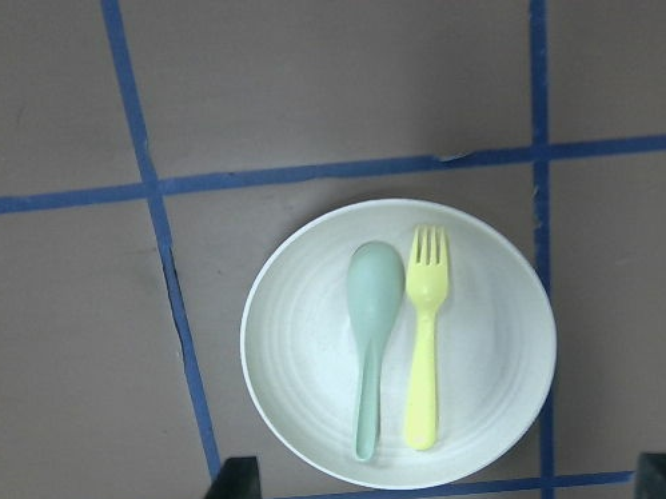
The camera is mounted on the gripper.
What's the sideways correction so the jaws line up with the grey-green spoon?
Left: 36 mm.

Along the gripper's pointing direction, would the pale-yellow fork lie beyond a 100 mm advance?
Yes.

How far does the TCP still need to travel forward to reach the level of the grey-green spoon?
244 mm.

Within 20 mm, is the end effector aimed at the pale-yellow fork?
No.

